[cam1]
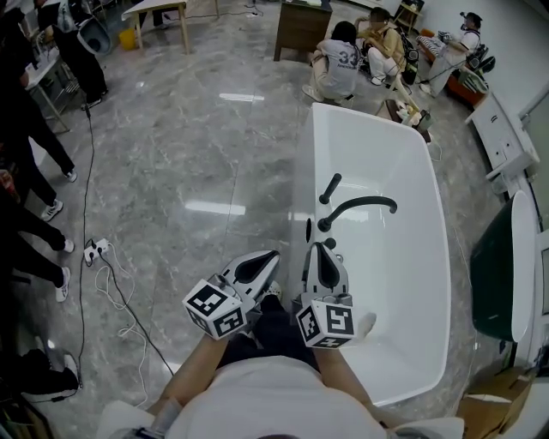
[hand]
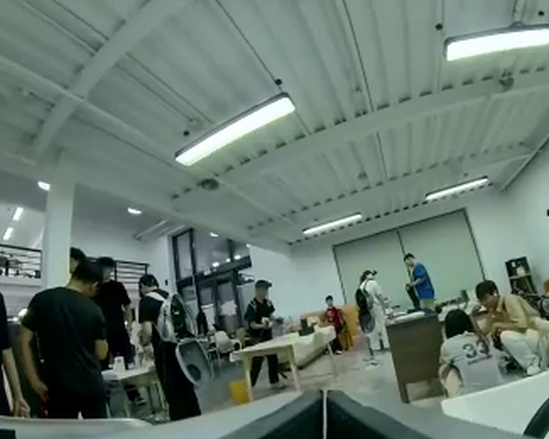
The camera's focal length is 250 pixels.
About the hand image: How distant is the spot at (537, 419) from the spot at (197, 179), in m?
3.67 metres

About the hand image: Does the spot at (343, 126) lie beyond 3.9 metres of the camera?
no

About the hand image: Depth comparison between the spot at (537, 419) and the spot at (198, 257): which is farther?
the spot at (198, 257)

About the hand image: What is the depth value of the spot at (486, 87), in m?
2.06 metres

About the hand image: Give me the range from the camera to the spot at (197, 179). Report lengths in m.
3.48 metres

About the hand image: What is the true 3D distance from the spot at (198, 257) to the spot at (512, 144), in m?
6.65 metres

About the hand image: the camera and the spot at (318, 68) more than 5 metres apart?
no

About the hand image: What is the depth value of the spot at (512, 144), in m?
3.27 metres

